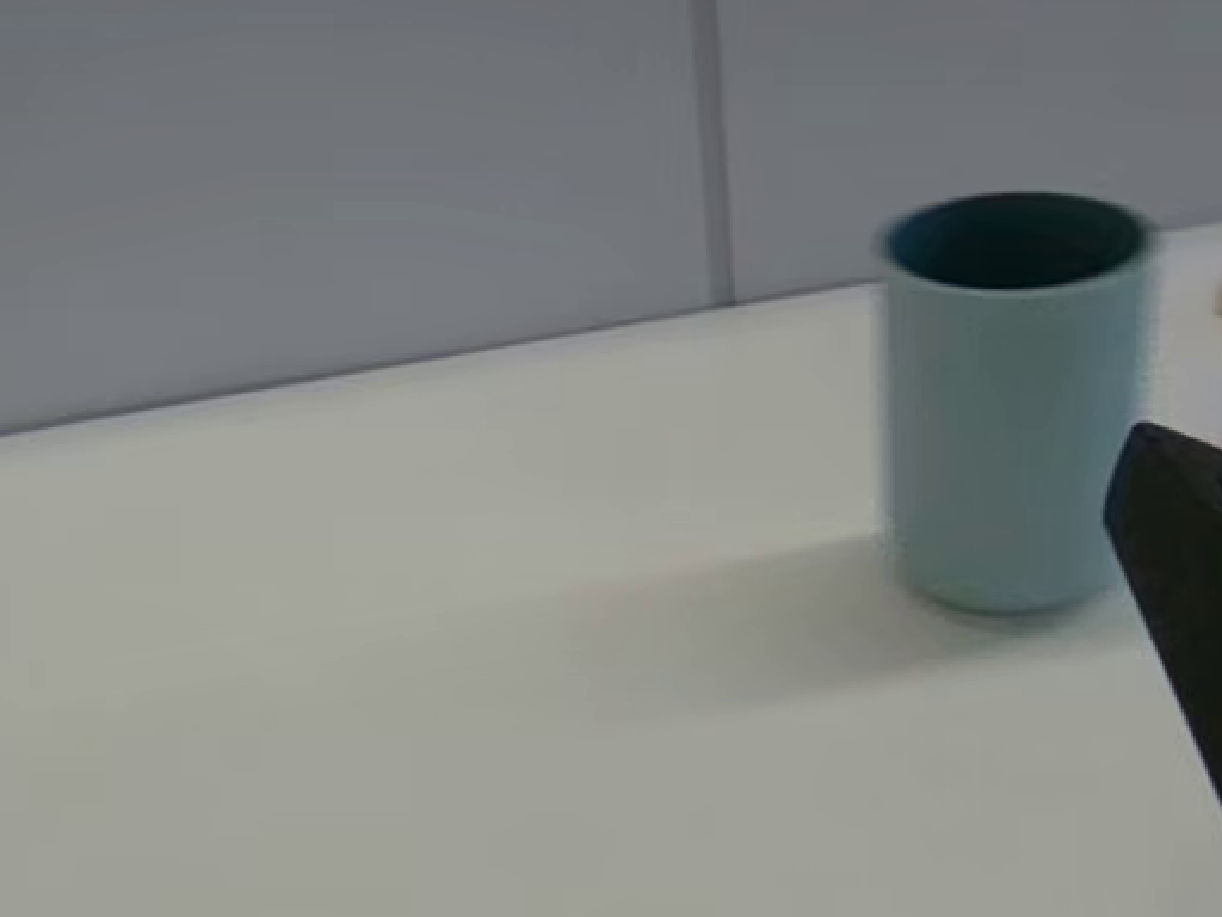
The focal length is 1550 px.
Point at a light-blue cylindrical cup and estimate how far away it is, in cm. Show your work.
Pixel: (967, 521)
Endpoints: (1015, 194), (1015, 612)
Size in the image = 612 - 194 = 418 px
Physical size: about 12.0 cm
Depth = focal length * physical size / size in the image = 1550 * 12.0 / 418 = 44.5 cm
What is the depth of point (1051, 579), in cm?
43.1
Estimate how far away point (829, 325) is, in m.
0.623
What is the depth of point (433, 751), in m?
0.432
